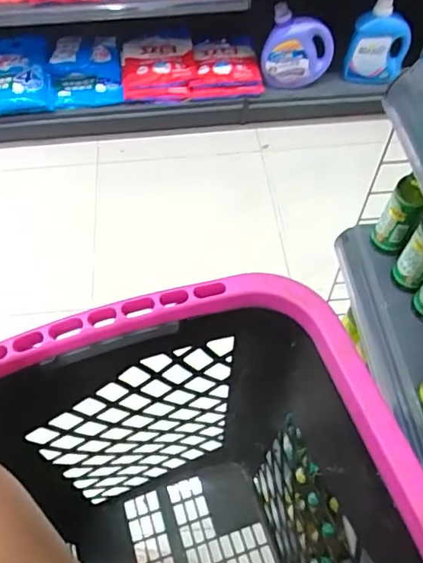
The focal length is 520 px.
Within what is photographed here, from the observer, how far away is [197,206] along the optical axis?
2008mm

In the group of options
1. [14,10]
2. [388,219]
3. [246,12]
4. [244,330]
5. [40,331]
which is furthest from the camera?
[246,12]

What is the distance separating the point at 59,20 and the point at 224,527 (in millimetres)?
1414

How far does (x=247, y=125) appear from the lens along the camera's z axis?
6.265 feet

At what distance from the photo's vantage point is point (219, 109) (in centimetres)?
181.3

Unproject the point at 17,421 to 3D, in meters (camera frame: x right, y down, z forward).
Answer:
(-0.186, 0.133, 0.498)

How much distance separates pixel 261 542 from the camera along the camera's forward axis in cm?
75.1

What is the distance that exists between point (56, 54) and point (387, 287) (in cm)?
153.4

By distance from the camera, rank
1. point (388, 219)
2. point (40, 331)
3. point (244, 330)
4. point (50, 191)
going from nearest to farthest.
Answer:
point (40, 331) < point (244, 330) < point (388, 219) < point (50, 191)

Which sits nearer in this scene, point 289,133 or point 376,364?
point 376,364

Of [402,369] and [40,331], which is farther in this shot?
[402,369]

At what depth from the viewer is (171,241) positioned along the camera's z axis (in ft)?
6.823

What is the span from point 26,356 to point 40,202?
1.570 m

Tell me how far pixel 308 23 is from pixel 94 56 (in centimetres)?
75.9

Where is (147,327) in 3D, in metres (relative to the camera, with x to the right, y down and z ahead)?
(-0.057, 0.040, 0.460)

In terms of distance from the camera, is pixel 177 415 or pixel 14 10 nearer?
pixel 177 415

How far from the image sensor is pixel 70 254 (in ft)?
6.599

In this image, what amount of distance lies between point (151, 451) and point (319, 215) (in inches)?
60.56

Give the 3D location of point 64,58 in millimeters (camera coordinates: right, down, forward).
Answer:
(-512, -776, 1730)

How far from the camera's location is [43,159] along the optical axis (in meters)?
1.830

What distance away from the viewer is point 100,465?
0.661 metres

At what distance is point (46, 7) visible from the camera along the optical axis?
142.7cm

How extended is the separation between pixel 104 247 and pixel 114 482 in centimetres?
140.4
